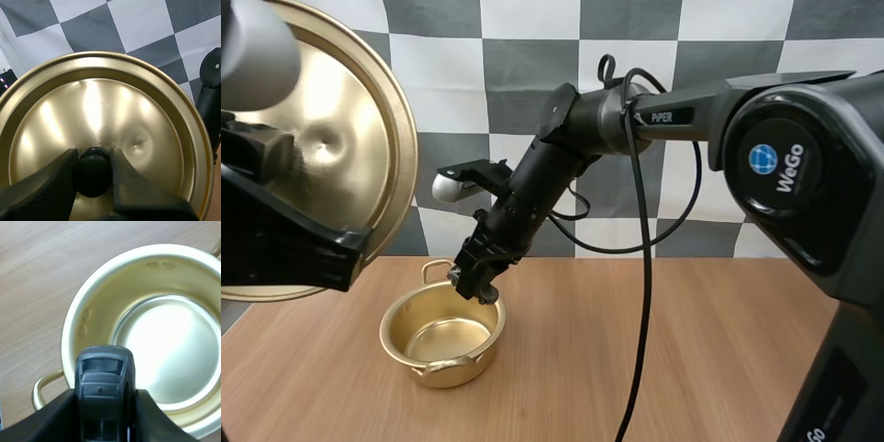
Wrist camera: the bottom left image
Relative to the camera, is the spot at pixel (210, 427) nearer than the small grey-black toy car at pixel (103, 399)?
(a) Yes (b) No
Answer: (b)
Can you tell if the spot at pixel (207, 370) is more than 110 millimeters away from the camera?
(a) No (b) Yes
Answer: (b)
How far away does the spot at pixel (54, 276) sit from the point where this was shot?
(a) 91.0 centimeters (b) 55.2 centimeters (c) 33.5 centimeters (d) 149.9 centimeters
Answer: (c)
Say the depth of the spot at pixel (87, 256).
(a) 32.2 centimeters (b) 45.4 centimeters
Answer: (a)
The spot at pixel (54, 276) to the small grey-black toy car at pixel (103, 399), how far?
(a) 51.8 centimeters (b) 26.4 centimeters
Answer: (b)
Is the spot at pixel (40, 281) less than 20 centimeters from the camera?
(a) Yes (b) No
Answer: (b)
